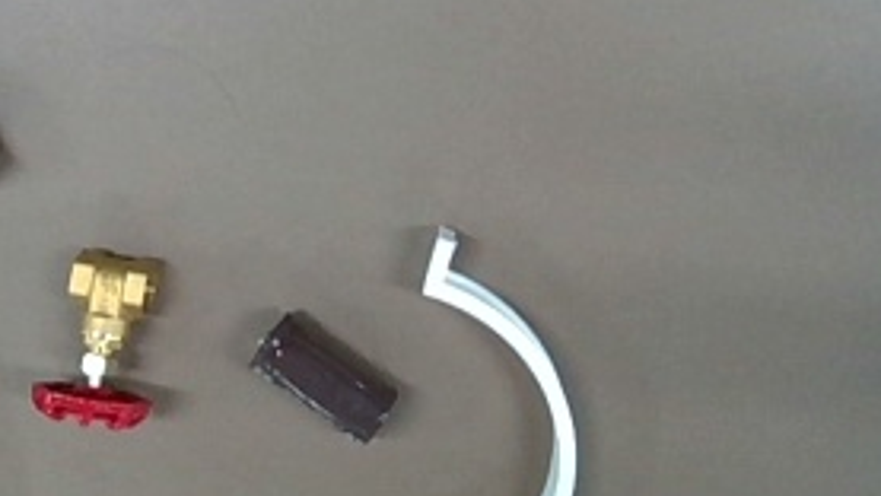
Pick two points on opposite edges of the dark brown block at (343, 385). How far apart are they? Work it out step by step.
True span ~ 6.6 cm
Endpoints: (265, 331), (390, 418)
Apparent span = sqrt((390 - 265)**2 + (418 - 331)**2) = 152 px
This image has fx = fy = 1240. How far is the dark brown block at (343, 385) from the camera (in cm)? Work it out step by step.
Distance from the camera = focal length * true span / apparent span = 1240 * 6.6 / 152 = 53.8 cm
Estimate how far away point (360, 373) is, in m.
0.54
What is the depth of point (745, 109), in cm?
52.7
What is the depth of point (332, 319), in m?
0.56
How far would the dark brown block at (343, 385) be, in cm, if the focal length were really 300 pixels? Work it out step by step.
Distance from the camera = focal length * true span / apparent span = 300 * 6.6 / 152 = 13.0 cm
